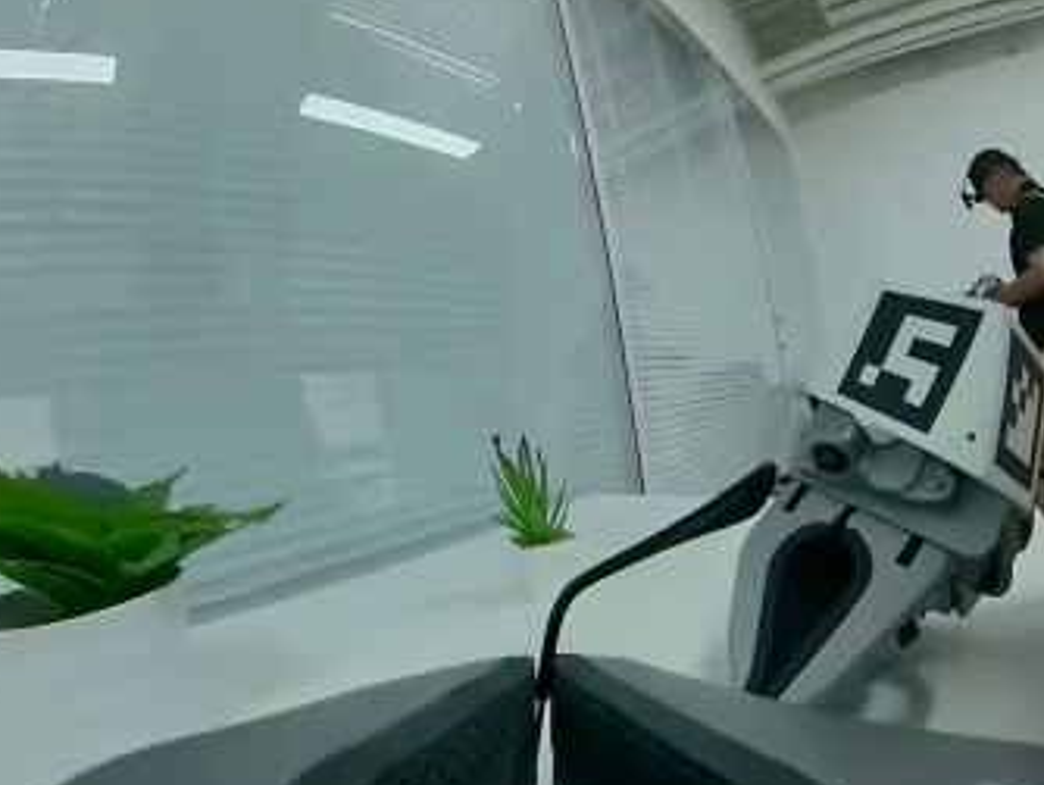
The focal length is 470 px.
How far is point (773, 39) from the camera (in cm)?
222.7
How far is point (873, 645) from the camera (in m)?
0.149
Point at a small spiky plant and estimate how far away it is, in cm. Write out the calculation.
Location: (532, 486)
Edges: (525, 435), (538, 547)
Apparent size = sqrt((538 - 525)**2 + (547 - 435)**2) = 113 px
True size ~ 9.0 cm
Depth = focal length * true size / apparent size = 470 * 9.0 / 113 = 37.4 cm
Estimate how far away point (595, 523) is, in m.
0.593
